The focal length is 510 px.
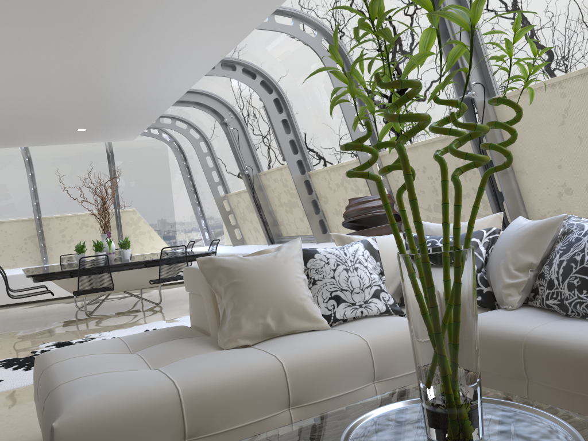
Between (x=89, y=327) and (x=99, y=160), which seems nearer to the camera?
(x=89, y=327)

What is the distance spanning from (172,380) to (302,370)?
555mm

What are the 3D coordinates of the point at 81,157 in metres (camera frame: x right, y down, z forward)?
(-4.35, -1.30, 10.42)

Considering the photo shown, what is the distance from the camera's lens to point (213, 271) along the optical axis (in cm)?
273

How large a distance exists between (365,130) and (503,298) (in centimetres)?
338

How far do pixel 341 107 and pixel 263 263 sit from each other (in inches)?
130

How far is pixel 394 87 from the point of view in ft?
4.02

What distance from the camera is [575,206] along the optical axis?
4.04 meters

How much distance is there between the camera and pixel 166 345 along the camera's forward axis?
2.64m

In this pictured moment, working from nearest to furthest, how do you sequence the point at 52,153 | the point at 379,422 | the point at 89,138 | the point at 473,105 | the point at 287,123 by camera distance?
the point at 379,422
the point at 473,105
the point at 287,123
the point at 89,138
the point at 52,153

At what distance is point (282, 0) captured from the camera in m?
4.23

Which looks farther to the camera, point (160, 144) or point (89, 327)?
point (160, 144)

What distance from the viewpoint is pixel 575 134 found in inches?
150

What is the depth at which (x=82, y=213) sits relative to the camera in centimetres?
1065

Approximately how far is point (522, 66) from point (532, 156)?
3.07 meters

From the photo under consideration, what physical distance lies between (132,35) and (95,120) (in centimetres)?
339

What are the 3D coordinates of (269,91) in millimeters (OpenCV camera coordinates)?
(-334, -1767, 6979)

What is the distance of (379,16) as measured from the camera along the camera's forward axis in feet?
4.40

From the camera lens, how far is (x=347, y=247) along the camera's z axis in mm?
2991

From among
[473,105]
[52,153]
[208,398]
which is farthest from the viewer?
[52,153]

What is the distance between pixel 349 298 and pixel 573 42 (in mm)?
2560

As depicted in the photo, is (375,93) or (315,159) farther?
(315,159)

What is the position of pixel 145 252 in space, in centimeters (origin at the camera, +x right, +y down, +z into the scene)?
(-328, 70, 1125)
